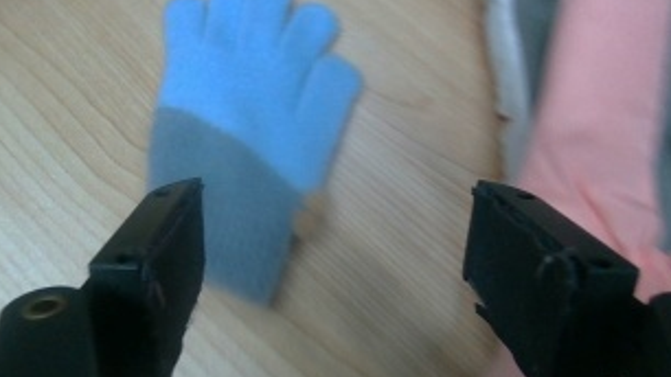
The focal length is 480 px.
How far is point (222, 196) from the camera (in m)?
0.174
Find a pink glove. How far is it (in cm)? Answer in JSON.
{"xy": [588, 169], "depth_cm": 14.7}
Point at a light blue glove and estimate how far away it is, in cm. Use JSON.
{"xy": [259, 88], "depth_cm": 18.9}
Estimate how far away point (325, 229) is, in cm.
18.3
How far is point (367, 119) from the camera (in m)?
0.196
